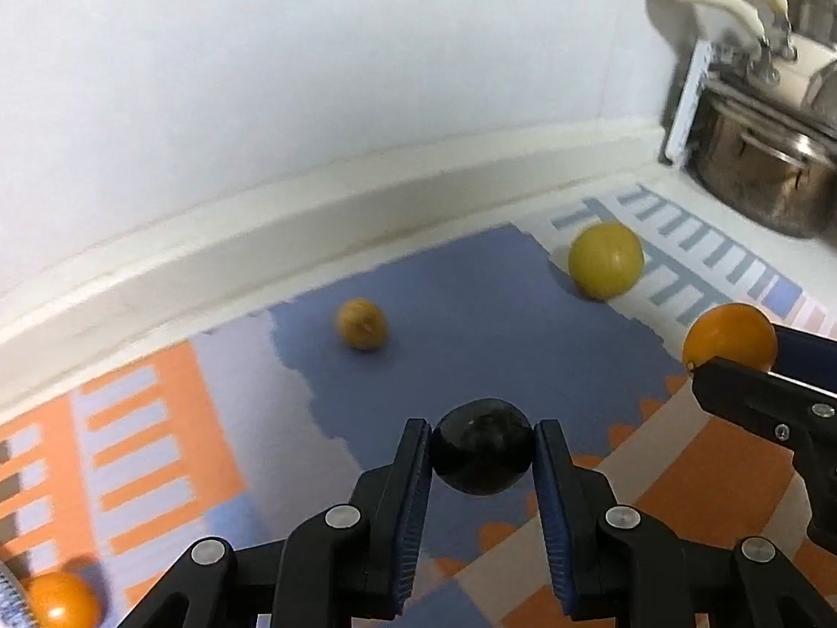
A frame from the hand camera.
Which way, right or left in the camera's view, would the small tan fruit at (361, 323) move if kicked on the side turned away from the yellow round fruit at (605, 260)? right
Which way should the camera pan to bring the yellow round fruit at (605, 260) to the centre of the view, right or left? right
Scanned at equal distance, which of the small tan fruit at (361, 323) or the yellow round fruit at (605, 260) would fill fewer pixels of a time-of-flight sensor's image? the small tan fruit
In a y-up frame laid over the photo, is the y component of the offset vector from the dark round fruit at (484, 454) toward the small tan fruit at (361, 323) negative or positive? positive
